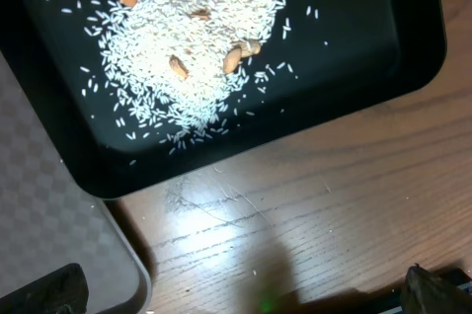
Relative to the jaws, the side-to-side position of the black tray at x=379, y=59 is 0.107 m right.
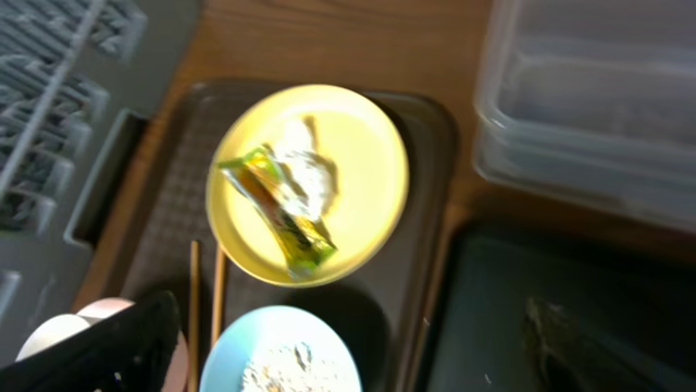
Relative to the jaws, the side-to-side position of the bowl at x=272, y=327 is 0.059 m left.
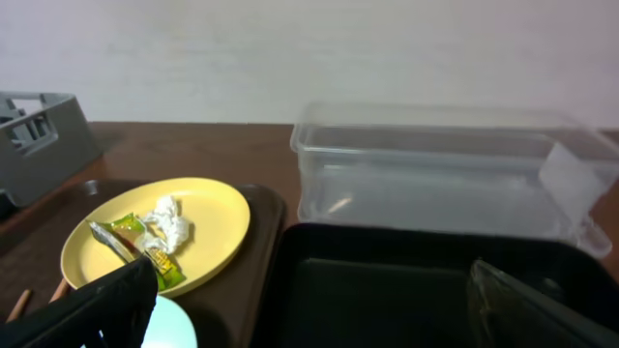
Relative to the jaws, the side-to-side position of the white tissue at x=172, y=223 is 0.143 m left.
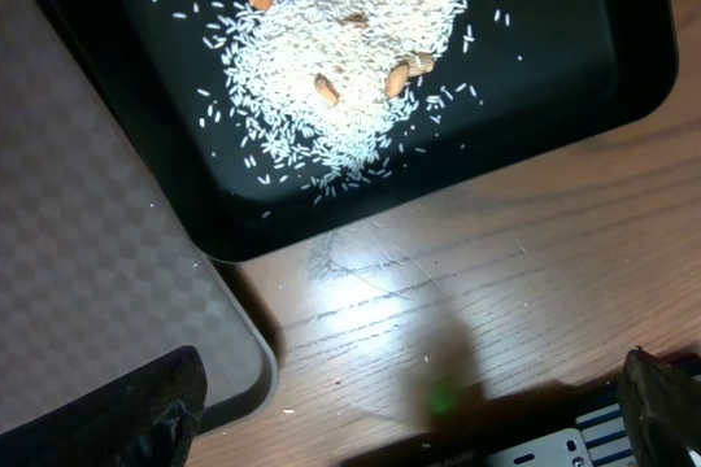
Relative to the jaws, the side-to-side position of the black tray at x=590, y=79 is 0.108 m right.
